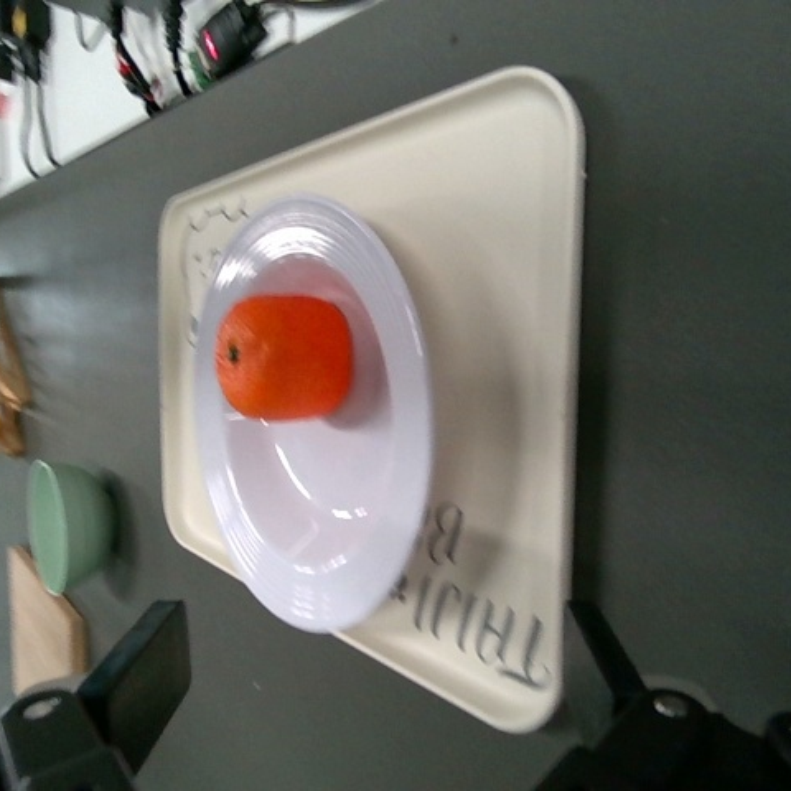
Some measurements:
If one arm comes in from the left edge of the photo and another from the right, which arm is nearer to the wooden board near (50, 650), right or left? Left.
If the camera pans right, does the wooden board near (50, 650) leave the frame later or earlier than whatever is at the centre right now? Earlier.
